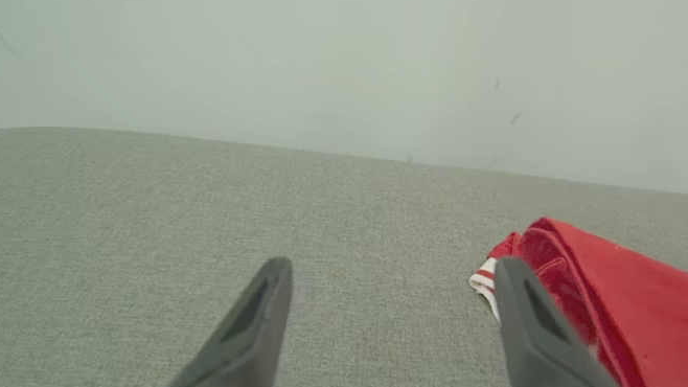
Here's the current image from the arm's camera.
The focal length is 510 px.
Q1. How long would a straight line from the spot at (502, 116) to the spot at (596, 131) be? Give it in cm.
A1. 12 centimetres.

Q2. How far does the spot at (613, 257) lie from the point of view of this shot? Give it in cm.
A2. 23 centimetres.

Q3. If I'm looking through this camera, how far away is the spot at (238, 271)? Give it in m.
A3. 0.28 metres.

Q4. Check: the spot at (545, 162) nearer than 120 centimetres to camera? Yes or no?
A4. Yes.

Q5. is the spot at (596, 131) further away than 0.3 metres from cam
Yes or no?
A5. Yes.

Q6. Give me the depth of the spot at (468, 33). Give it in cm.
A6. 55 centimetres.

